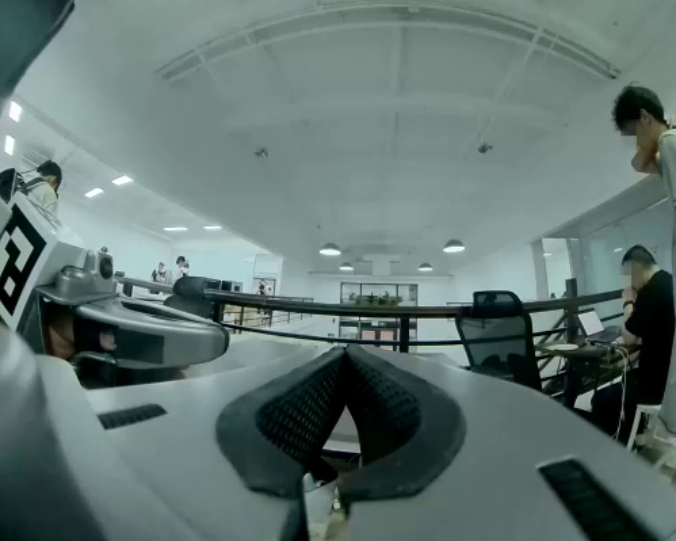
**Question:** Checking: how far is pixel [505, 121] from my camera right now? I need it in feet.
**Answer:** 6.2 feet

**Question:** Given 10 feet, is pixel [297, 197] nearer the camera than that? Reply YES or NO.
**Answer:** NO

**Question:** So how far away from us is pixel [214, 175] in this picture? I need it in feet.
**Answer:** 10.2 feet

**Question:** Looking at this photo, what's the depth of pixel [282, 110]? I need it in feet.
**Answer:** 7.6 feet

